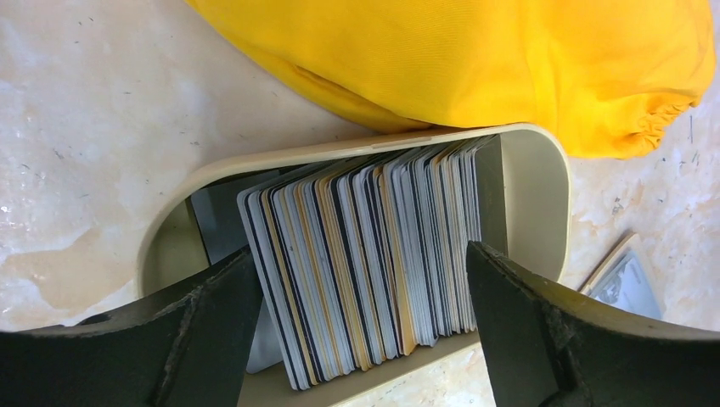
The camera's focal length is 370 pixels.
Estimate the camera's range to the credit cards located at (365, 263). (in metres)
0.146 metres
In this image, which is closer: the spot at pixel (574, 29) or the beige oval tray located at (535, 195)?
the spot at pixel (574, 29)
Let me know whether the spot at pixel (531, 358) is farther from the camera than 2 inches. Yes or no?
yes
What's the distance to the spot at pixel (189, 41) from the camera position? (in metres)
0.138 metres
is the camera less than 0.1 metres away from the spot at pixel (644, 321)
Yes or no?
yes
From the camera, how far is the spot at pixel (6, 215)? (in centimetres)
12.5 centimetres
